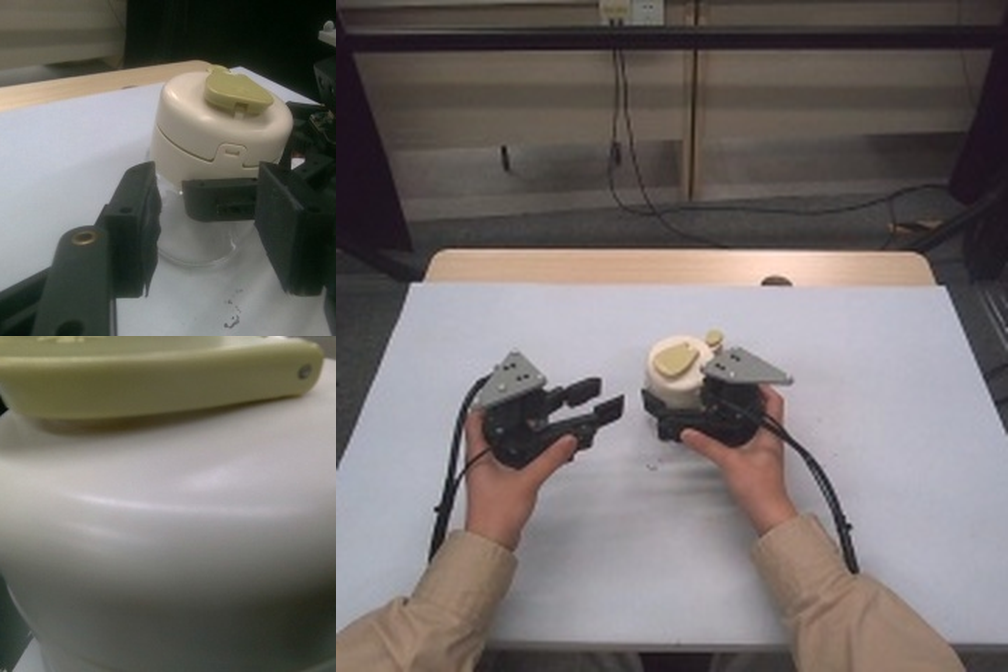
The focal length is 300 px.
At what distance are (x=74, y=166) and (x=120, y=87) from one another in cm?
23.8

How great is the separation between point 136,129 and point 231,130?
0.212 m

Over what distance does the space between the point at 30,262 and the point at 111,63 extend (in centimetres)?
201.6

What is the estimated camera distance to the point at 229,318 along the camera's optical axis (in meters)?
0.190

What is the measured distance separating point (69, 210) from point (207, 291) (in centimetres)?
12.0

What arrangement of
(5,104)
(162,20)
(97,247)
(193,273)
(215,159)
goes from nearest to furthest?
(97,247)
(215,159)
(193,273)
(5,104)
(162,20)

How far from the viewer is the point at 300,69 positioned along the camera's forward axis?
0.755 meters

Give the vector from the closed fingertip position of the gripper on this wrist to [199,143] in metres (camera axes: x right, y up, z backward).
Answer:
(0.003, 0.020, -0.040)

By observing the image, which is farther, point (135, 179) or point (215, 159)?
point (215, 159)

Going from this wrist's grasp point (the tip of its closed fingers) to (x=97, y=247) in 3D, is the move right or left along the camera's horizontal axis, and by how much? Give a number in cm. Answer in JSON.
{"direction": "left", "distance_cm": 2.9}

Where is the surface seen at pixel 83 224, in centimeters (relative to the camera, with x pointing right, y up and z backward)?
(-6.3, -4.2, -22.9)

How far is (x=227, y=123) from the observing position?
0.486 ft

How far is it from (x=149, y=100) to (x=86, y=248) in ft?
1.188

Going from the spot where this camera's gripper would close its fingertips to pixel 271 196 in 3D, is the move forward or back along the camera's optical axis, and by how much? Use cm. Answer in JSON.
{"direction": "back", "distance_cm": 2.3}

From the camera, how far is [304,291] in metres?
0.077

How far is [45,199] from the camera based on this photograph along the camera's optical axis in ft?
0.793

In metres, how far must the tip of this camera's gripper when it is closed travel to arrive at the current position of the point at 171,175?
0.058

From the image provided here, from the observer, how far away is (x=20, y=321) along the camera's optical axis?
61 mm

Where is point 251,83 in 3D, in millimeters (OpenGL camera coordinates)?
(45, 46, -164)

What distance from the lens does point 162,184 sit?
0.615 ft

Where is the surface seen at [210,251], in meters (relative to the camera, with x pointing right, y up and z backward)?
(0.030, -0.059, -0.215)

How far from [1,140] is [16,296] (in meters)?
0.263

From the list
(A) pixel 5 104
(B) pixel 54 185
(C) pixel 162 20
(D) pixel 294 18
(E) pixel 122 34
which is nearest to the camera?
(B) pixel 54 185

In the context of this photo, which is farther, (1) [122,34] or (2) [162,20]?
(1) [122,34]

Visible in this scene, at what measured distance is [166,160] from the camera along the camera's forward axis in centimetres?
17.0

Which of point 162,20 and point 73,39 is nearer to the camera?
point 162,20

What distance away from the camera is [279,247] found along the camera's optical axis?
0.271ft
